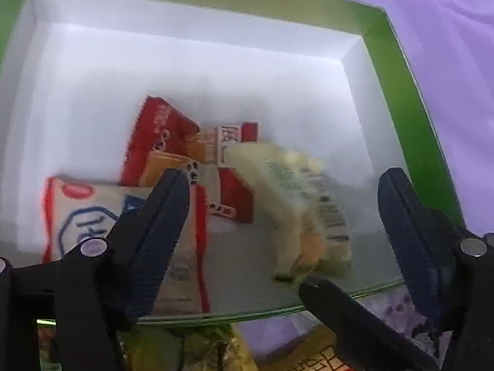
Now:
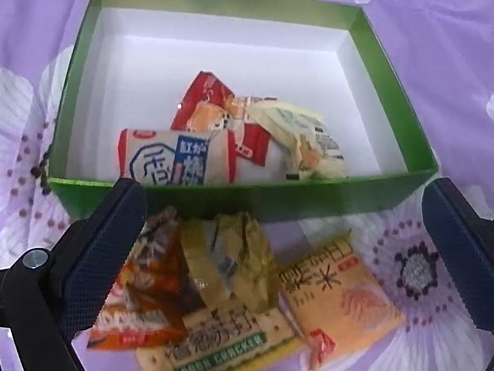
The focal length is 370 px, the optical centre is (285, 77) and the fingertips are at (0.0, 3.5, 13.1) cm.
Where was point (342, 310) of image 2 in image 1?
out of view
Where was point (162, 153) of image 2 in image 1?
[102, 222]
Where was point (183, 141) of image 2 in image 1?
[131, 204]
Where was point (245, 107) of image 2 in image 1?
[217, 145]
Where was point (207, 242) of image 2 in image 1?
[170, 370]
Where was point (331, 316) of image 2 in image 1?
out of view
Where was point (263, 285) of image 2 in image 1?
out of view
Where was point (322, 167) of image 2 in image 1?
[325, 251]
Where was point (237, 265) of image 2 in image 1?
out of view
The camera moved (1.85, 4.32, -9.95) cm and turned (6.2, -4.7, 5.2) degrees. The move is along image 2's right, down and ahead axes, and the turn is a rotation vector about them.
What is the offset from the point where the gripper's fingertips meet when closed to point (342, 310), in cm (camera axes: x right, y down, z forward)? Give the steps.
In image 1: out of view, so can't triangulate
Depth by eye ~ 20.4 cm
Right of the camera ~ 3.7 cm
Down from the camera ~ 15.1 cm
Offset = (right, down, depth) - fingertips = (3.7, 15.1, 20.4) - (0.0, 3.5, 13.1) = (3.7, 11.6, 7.3) cm
Is that point where the fingertips would close? no
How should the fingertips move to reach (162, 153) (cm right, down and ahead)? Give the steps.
In image 1: (102, 222)
Lens distortion: too large to triangulate
Depth by eye ~ 26.0 cm
Right of the camera ~ -9.2 cm
Down from the camera ~ 5.6 cm
Offset = (right, down, depth) - fingertips = (-9.2, 5.6, 26.0) - (0.0, 3.5, 13.1) = (-9.2, 2.1, 12.9) cm
Is that point where the fingertips would close? no
